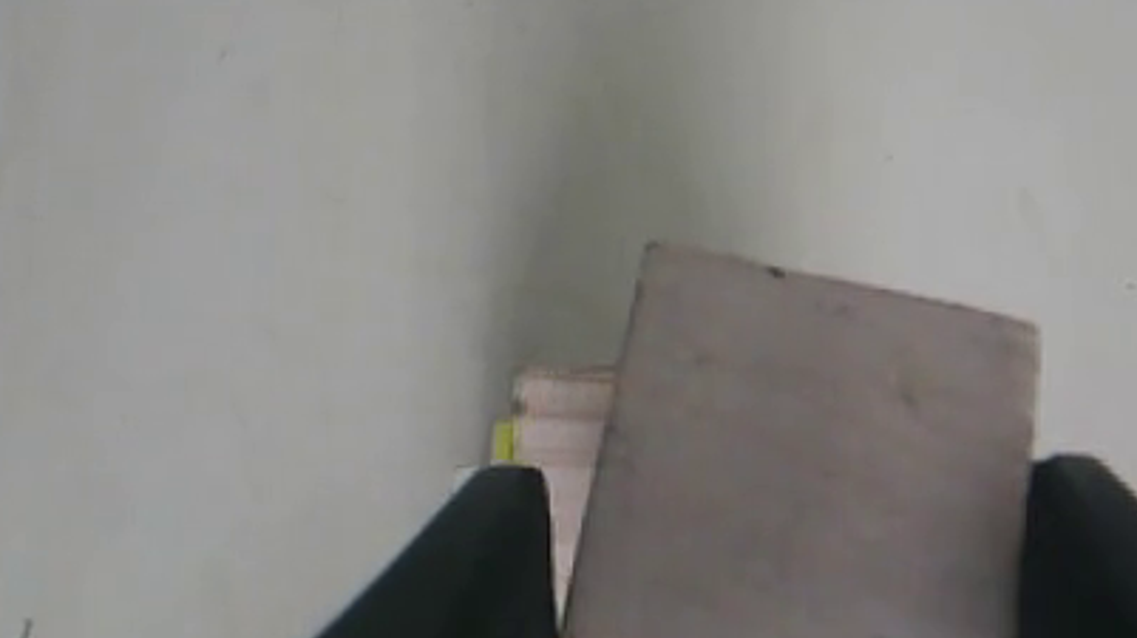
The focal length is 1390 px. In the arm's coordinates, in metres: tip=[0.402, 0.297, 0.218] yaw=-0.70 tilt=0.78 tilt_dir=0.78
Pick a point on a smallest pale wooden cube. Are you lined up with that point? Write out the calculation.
Smallest pale wooden cube: pixel (795, 571)
Going straight down, the gripper lands at: (788, 568)
Gap right in the image ≈ -0.001 m
Gap up in the image ≈ -0.001 m
Image right, in the arm's axes = (cos(yaw), sin(yaw)) = (cos(-0.70), sin(-0.70)) = (0.765, -0.644)
Image up, in the arm's axes = (-sin(yaw), cos(yaw)) = (0.644, 0.765)
Move = gap right × image right + gap up × image up = -0.001 × (0.765, -0.644) + (-0.001) × (0.644, 0.765) = (-0.001, 0.000) m
Target = tip + move = (0.402, 0.297) + (-0.001, 0.000) = (0.401, 0.297) m
Distance to move = √((-0.001)² + 0.000²) = 0.001 m
Lined up (within 0.02 m)? 0.001 < 0.02, so yes
